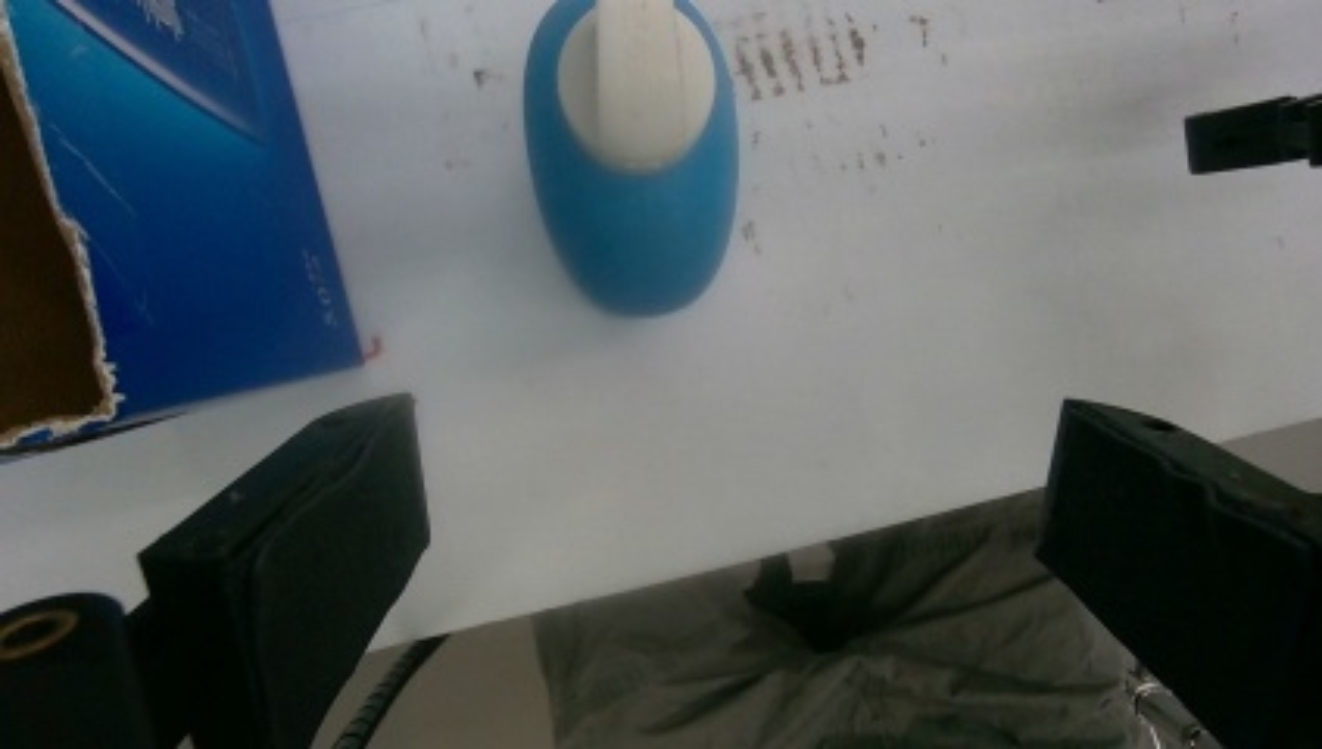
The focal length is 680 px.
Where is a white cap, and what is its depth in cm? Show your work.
Position in the image: (634, 57)
Endpoints: (559, 85), (712, 85)
Apparent size = 712 - 559 = 153 px
Real size ≈ 3.1 cm
Distance = focal length × real size / apparent size = 680 × 3.1 / 153 = 13.8 cm
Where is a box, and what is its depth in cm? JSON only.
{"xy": [176, 304], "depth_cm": 18.8}
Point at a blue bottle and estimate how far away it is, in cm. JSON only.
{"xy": [631, 129], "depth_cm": 13.7}
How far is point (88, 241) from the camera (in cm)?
15.9
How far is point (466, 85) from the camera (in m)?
0.313
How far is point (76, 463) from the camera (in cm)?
31.6
